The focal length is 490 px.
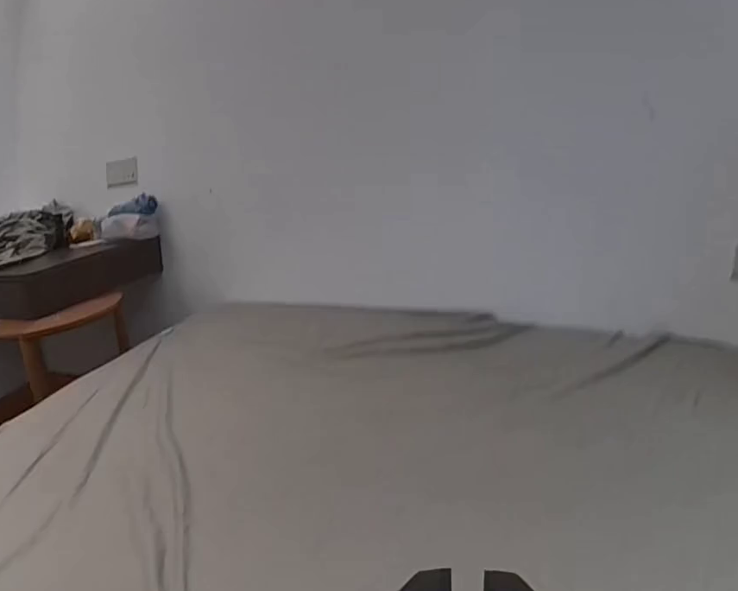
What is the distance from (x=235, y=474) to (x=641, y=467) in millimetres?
661

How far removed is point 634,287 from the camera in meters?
1.276

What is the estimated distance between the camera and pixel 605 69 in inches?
46.07

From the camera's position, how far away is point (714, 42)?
103.5 centimetres

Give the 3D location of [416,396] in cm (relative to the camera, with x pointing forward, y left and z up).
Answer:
(97.0, -9.4, -20.2)

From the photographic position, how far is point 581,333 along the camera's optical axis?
4.299 feet

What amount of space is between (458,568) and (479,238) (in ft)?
3.400

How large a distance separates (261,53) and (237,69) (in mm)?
100

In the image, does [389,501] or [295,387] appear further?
[295,387]

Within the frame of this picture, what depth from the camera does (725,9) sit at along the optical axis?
3.268 ft

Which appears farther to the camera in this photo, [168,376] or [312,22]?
[312,22]

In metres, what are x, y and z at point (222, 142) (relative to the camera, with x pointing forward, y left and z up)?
(1.608, 0.508, 0.524)

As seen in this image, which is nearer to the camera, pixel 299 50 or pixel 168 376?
pixel 168 376

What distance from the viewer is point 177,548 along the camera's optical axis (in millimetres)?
566

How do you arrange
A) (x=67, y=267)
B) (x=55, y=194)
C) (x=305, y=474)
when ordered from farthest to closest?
(x=55, y=194), (x=67, y=267), (x=305, y=474)

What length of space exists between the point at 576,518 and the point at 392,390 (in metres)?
0.497

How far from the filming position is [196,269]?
1.765 m

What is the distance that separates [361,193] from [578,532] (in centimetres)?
116.5

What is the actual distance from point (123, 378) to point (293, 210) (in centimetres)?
74.1

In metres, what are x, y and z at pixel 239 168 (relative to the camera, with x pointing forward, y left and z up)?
(1.609, 0.441, 0.430)

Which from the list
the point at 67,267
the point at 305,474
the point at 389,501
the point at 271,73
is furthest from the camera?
the point at 271,73

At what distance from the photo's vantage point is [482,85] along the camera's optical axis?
1.296 metres

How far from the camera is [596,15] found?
114.1 centimetres
